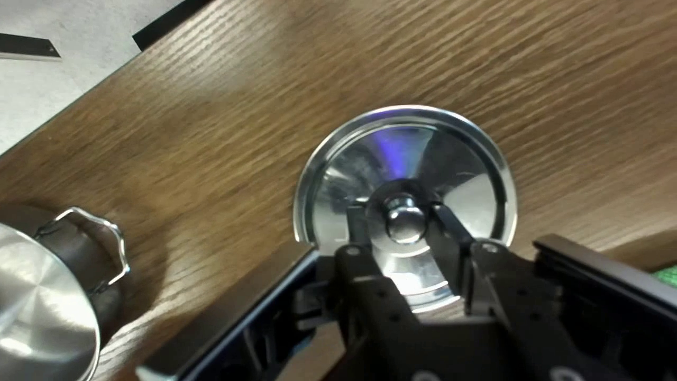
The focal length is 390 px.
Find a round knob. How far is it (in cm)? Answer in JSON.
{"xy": [405, 216], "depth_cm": 15.8}
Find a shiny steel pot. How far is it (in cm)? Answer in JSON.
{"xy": [55, 316], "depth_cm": 19.9}
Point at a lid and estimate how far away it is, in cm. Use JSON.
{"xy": [417, 143], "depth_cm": 15.8}
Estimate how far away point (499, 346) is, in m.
0.09
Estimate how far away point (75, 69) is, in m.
0.85
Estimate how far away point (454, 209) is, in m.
0.17
